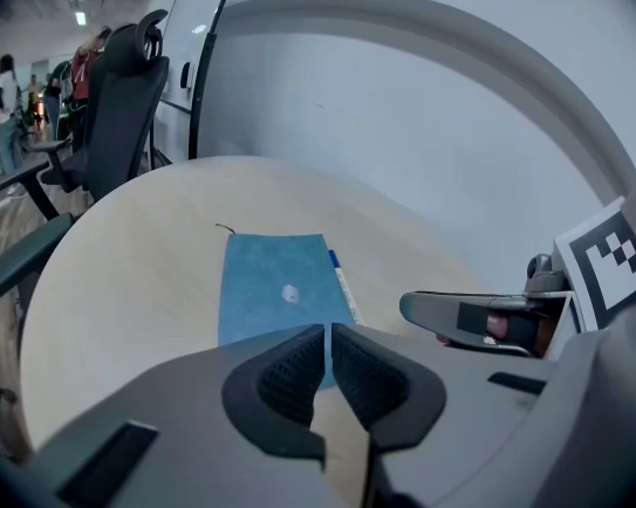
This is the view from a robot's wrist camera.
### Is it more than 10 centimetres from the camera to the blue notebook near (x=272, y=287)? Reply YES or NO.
YES

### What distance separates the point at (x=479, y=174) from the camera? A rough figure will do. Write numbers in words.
Forty-eight centimetres

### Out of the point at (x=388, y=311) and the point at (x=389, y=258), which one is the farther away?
The point at (x=389, y=258)

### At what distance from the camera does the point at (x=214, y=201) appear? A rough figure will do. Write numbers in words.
Thirty-two centimetres

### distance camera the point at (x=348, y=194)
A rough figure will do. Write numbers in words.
Fifty-seven centimetres

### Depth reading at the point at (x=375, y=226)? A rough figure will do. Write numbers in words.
Forty-five centimetres

